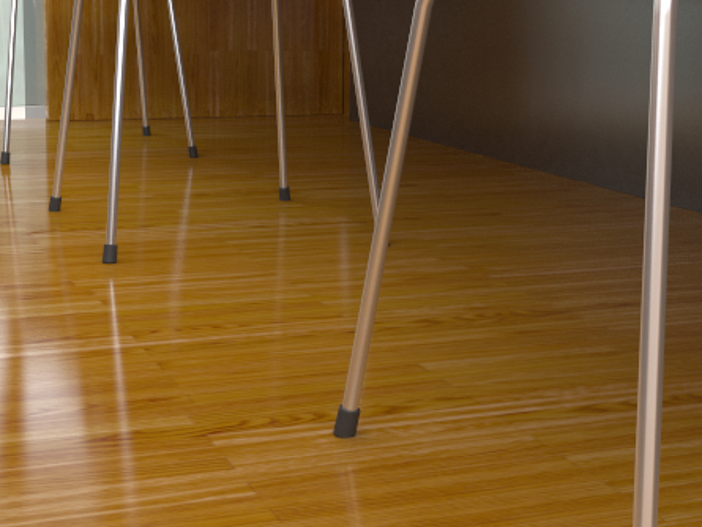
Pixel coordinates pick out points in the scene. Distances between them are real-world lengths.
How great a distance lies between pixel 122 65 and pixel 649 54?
931mm

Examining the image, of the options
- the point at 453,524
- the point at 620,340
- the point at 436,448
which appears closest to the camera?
the point at 453,524

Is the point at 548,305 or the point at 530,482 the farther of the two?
the point at 548,305

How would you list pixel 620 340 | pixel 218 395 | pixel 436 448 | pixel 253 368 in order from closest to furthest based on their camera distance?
pixel 436 448 < pixel 218 395 < pixel 253 368 < pixel 620 340

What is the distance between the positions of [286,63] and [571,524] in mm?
2757

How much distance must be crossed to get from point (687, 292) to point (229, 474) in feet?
2.51

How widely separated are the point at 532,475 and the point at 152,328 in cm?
52

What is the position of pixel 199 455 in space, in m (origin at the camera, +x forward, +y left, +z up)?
(1.03, 0.11, -0.14)

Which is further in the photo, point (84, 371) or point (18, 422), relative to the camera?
point (84, 371)

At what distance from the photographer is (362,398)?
1.17 metres

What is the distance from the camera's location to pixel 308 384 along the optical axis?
121 centimetres

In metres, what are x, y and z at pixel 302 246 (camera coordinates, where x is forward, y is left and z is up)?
(1.83, 0.06, 0.02)

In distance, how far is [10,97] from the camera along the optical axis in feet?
8.51

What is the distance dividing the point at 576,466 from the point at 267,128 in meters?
2.34

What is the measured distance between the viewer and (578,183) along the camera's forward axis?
2.43 metres

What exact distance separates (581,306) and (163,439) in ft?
1.96

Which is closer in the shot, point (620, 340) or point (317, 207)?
point (620, 340)

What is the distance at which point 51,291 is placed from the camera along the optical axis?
5.10 ft

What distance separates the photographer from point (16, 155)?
8.95 ft

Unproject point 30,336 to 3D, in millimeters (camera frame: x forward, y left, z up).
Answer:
(1358, 309, -71)

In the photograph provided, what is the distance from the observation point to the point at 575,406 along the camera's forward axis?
1.16m

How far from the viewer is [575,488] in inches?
38.2

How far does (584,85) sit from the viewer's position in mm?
2429
